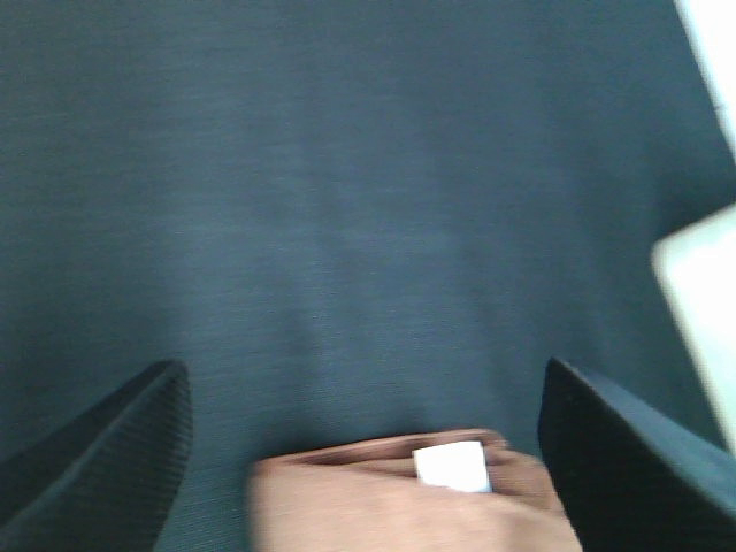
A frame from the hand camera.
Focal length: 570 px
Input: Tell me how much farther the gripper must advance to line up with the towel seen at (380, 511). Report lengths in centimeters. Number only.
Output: 12.9
